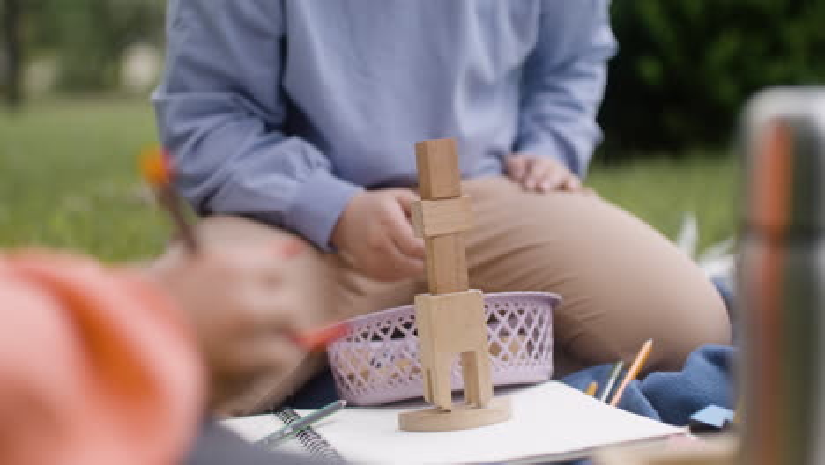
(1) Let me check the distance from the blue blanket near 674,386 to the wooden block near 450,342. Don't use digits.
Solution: Twenty-three centimetres
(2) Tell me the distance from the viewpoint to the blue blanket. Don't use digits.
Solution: One hundred forty-nine centimetres
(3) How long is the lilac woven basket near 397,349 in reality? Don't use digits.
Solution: Twenty centimetres
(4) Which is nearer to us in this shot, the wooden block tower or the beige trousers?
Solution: The wooden block tower
